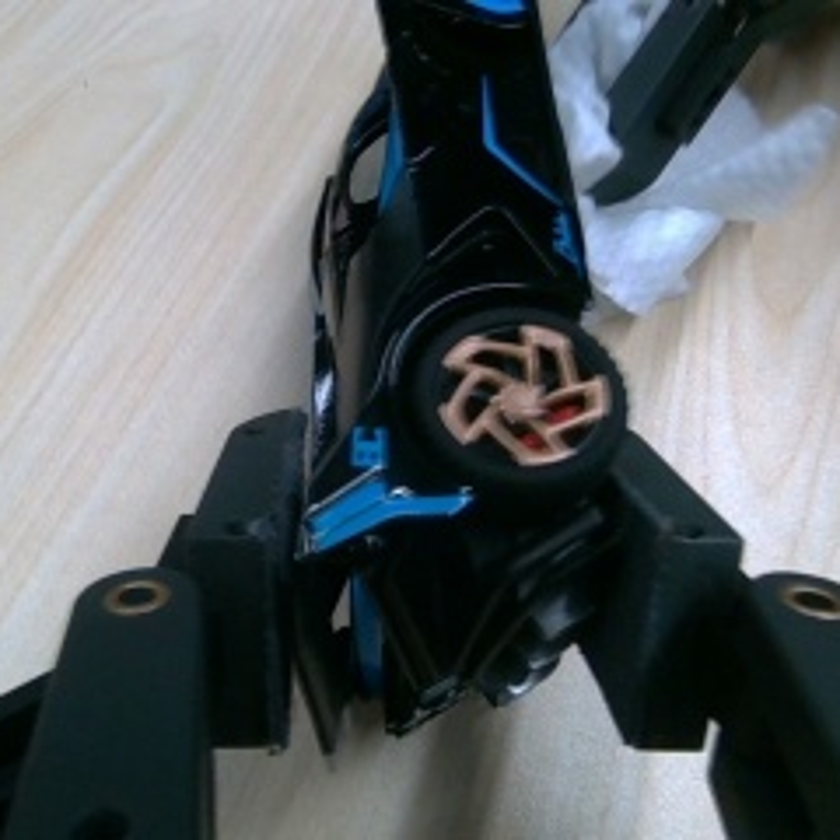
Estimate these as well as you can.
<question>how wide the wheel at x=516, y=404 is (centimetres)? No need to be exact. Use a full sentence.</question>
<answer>The real-world width of the wheel at x=516, y=404 is close to 2 centimetres.</answer>
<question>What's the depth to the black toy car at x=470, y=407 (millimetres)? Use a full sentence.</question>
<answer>The depth of the black toy car at x=470, y=407 is 72 millimetres.</answer>
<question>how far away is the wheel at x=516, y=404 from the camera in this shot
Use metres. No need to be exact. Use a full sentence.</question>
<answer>From the lens, the wheel at x=516, y=404 is about 0.07 metres away.</answer>
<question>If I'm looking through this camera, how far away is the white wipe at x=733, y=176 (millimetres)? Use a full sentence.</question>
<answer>Seen from the camera, the white wipe at x=733, y=176 lies at a depth of 149 millimetres.</answer>
